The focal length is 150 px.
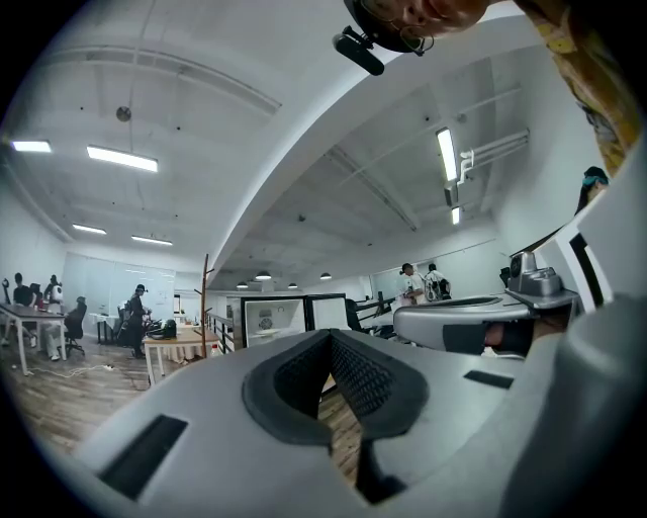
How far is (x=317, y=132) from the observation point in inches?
29.60

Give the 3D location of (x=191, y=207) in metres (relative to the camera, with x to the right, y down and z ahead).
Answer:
(-3.157, -1.168, 2.834)

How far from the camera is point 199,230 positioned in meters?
3.68

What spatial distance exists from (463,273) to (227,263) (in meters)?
8.72

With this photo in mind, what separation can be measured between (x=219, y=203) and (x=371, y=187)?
336.4 centimetres

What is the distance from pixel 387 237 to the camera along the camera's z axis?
5703mm

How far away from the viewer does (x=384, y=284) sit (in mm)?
5567

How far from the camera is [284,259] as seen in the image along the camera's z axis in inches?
245.51

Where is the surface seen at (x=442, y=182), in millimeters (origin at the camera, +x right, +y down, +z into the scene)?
(2718, -1735, 2821)

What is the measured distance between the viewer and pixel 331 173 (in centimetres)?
268.4

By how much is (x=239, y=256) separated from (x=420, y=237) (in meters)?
6.76

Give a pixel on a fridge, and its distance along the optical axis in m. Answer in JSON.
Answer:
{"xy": [274, 319], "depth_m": 0.990}

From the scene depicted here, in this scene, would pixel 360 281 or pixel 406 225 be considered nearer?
pixel 406 225

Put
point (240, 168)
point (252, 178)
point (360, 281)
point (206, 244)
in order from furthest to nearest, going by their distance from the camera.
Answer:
point (360, 281) → point (206, 244) → point (252, 178) → point (240, 168)

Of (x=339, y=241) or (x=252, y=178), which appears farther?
(x=339, y=241)

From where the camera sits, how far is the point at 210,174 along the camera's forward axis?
7.238ft

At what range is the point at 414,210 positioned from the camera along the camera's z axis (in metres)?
4.07

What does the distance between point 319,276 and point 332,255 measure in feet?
3.54
